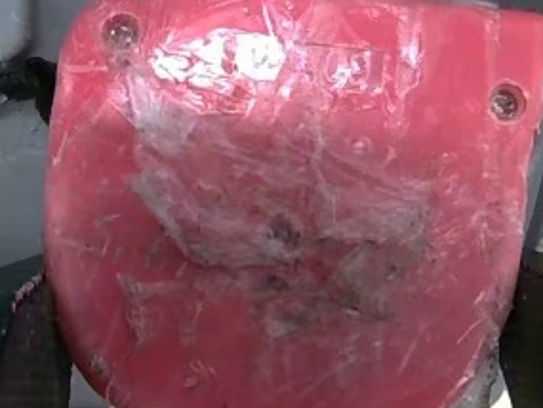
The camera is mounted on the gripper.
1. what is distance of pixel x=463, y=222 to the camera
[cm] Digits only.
8.7
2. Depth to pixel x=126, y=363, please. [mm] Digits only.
85
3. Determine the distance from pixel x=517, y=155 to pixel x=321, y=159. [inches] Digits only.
0.9
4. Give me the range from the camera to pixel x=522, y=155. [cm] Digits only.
8.9
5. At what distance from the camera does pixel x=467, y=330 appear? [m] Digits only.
0.088
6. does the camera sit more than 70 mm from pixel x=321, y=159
Yes.
